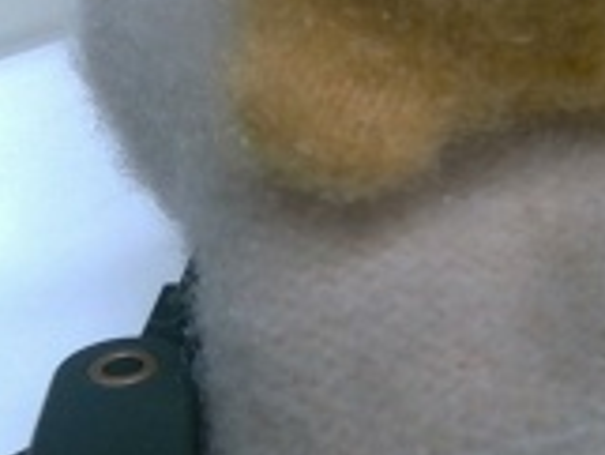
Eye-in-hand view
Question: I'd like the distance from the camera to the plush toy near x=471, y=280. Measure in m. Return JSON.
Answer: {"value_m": 0.069}

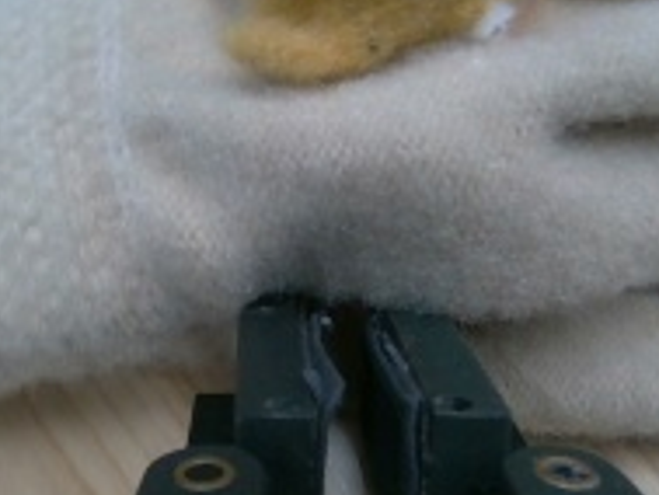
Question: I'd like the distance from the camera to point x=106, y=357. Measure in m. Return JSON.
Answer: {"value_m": 0.091}

